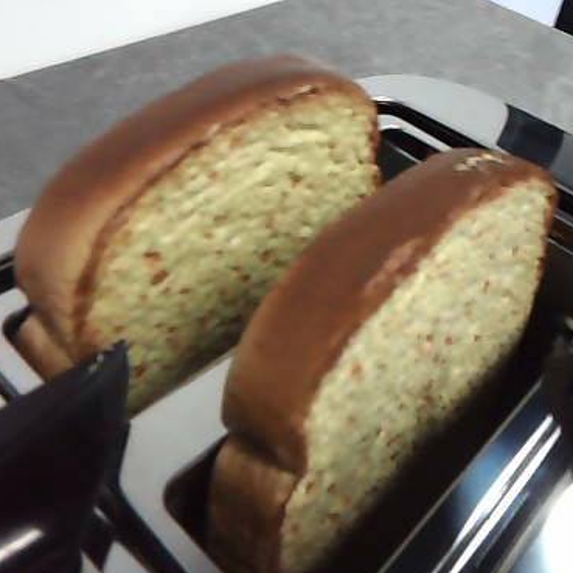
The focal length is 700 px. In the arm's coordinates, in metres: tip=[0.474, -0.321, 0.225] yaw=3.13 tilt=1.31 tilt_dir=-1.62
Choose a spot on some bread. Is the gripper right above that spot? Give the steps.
Bread: at (382, 345)
Going straight down, the gripper lands at: (338, 363)
Gap right in the picture ≈ 0.006 m
Gap up in the picture ≈ -0.002 m
Picture right, in the arm's axes = (cos(yaw), sin(yaw)) = (cos(3.13), sin(3.13)) = (-1.000, 0.012)
Picture up, in the arm's axes = (-sin(yaw), cos(yaw)) = (-0.012, -1.000)
Move = gap right * picture right + gap up * picture up = 0.006 * (-1.000, 0.012) + (-0.002) * (-0.012, -1.000) = (-0.006, 0.002) m
Target = tip + move = (0.474, -0.321) + (-0.006, 0.002) = (0.468, -0.319) m
Length of the move = sqrt((-0.006)^2 + 0.002^2) = 0.006 m
Lined up (within 0.02 m)? 0.006 < 0.02, so yes
